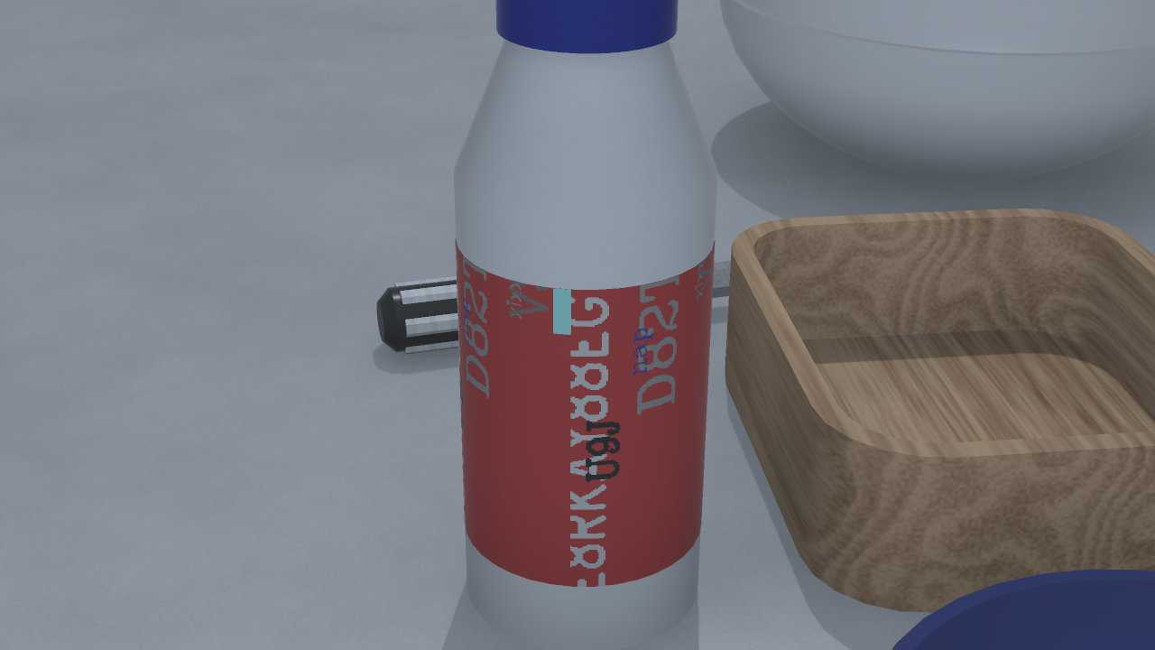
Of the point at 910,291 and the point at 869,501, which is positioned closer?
the point at 869,501

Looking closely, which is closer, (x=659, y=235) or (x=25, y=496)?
(x=659, y=235)

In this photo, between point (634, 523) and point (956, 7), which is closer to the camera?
point (634, 523)

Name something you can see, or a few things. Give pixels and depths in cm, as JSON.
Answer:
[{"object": "bottle", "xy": [584, 327], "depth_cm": 25.6}]

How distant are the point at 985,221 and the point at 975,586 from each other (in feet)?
0.397

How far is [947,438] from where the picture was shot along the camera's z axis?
1.150ft

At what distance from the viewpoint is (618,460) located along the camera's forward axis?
0.879 ft

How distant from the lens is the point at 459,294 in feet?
0.890

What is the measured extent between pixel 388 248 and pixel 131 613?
0.586ft

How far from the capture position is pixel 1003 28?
58.2 centimetres

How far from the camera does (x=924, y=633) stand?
25.7 centimetres

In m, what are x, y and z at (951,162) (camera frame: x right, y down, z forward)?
(0.116, -0.050, 0.478)

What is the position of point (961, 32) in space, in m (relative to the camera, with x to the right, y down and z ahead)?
(0.146, -0.111, 0.586)

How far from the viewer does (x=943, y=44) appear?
1.921ft

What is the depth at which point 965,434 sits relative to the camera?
35.2cm

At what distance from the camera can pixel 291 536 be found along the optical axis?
319 mm

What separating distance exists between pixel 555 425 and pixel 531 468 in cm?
1.1
